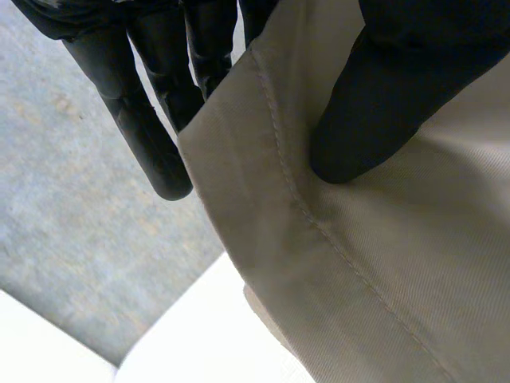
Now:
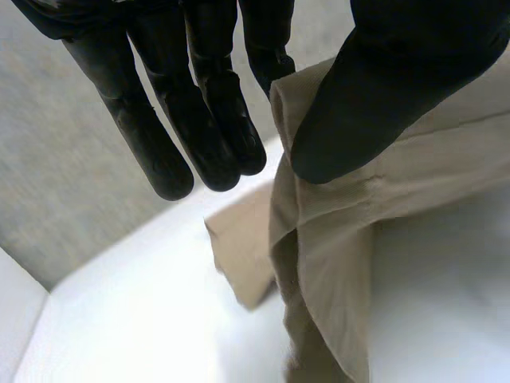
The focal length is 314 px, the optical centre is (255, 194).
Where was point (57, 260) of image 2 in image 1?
[120, 328]
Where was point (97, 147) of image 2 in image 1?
[137, 188]
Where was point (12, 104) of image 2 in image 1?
[36, 160]
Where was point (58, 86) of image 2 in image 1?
[80, 127]
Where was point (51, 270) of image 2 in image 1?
[115, 340]
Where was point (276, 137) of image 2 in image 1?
hidden
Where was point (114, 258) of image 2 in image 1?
[181, 320]
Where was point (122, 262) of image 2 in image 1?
[190, 326]
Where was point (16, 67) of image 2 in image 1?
[31, 117]
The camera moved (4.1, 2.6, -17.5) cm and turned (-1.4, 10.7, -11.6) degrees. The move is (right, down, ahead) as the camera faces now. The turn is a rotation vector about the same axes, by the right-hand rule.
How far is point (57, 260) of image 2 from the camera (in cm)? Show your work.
Same point in image 1: (120, 328)
Lens distortion: small
Without the rotation = (120, 328) rotated by (1.4, -10.7, 11.6) degrees = (18, 295)
Disparity in x = 18 - 57 = -39 px
Pixels from centre = 18 - 255 = -237 px
Depth = (focal length * move right - pixels from centre * move ahead) / disparity = (314 * 4.1 - (-237) * (-17.5)) / (-39) = (1287.4 - 4147.5) / (-39) = -2860.1 / (-39) = 73.3 cm
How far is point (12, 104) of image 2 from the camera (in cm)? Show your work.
Same point in image 1: (36, 160)
Lens distortion: small
Without the rotation = (36, 160) rotated by (1.4, -10.7, 11.6) degrees = (-52, 88)
Disparity in x = -52 - 12 = -64 px
Pixels from centre = -52 - 255 = -307 px
Depth = (focal length * move right - pixels from centre * move ahead) / disparity = (314 * 4.1 - (-307) * (-17.5)) / (-64) = (1287.4 - 5372.5) / (-64) = -4085.1 / (-64) = 63.8 cm
